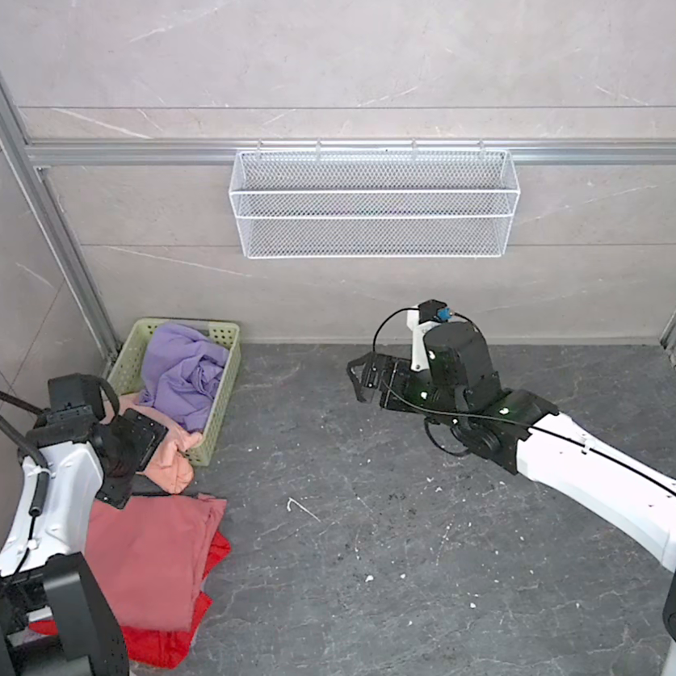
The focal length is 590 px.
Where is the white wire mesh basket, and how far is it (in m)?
(288, 211), 0.953 m
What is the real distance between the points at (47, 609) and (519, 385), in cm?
90.6
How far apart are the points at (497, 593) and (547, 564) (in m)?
0.097
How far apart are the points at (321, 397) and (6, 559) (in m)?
0.718
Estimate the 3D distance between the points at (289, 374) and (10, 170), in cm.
57.2
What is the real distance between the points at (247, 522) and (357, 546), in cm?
18.6
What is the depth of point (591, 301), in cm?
119.9
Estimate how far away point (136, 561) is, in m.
0.857
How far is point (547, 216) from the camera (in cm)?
103.8
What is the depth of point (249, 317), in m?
1.224
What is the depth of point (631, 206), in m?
1.018
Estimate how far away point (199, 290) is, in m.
1.158
